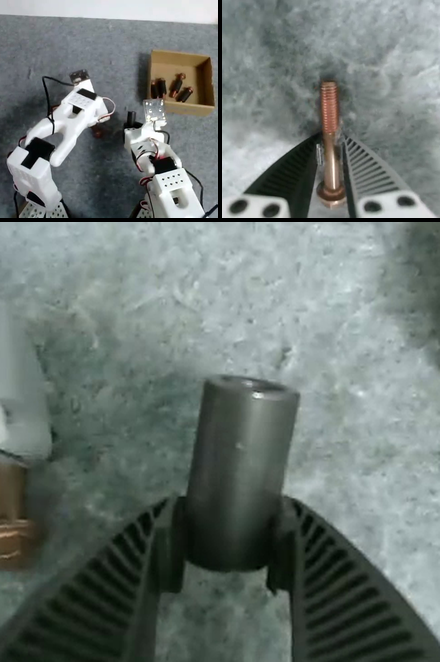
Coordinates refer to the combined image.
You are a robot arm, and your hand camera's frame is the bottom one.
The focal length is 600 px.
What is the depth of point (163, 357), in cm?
19.0
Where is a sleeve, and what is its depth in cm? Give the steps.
Position in the image: (243, 449)
Edges: (221, 572), (253, 378)
Apparent size = √((253 - 221)² + (572 - 378)²) = 197 px
True size ≈ 4.1 cm
Distance from the camera = focal length · true size / apparent size = 600 · 4.1 / 197 = 12.5 cm
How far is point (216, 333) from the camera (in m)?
0.191
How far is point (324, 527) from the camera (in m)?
0.117
